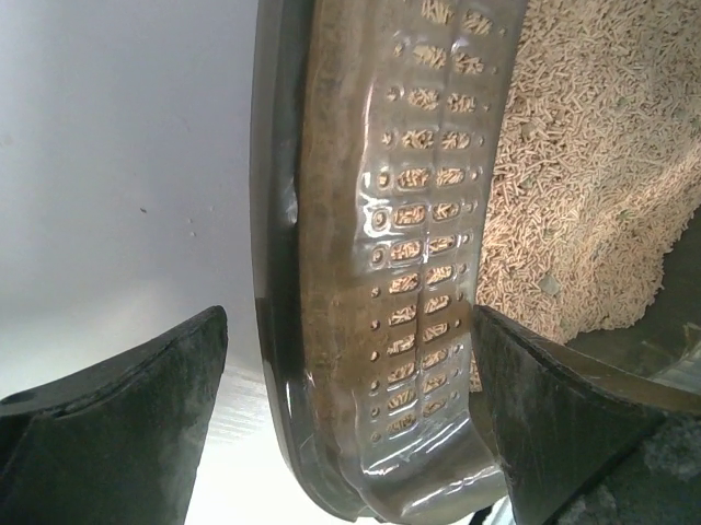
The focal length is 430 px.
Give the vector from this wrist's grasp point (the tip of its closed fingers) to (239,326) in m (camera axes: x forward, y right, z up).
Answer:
(0.028, -0.045, -0.008)

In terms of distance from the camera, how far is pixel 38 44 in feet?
0.388

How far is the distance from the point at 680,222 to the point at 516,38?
274 mm

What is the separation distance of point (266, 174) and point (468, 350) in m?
0.087

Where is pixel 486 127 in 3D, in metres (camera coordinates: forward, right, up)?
(0.121, 0.038, 0.039)

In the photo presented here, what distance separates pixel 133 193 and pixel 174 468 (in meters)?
0.088

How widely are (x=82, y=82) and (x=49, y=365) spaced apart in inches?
3.69

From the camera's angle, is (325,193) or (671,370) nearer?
(325,193)

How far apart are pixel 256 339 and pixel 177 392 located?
0.250ft

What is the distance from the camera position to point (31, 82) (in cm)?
12.0

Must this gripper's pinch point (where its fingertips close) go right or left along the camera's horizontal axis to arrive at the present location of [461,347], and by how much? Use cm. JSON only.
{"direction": "right", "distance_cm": 3.8}

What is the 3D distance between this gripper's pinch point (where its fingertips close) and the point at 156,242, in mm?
72

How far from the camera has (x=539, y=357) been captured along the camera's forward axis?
97 millimetres

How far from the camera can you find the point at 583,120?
0.719 feet

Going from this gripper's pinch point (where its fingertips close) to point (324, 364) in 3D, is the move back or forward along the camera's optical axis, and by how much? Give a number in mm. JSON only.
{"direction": "back", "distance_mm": 33}

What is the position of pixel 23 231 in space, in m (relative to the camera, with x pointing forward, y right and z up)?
(0.129, -0.101, 0.010)

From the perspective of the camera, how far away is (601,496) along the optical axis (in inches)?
2.88

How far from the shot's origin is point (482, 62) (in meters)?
0.112

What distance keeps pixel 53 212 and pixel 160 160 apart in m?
0.036

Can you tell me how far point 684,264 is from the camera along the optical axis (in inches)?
12.40

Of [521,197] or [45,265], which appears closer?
[45,265]

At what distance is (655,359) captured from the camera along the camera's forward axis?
0.290 meters

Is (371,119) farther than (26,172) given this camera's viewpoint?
No

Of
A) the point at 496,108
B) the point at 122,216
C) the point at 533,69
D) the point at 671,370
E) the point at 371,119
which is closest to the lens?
the point at 371,119

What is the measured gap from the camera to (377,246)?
0.363 feet

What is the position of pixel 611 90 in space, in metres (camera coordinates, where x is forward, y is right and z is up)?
(0.221, 0.135, 0.091)

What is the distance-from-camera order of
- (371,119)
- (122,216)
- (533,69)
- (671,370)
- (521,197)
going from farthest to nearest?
1. (671,370)
2. (521,197)
3. (533,69)
4. (122,216)
5. (371,119)
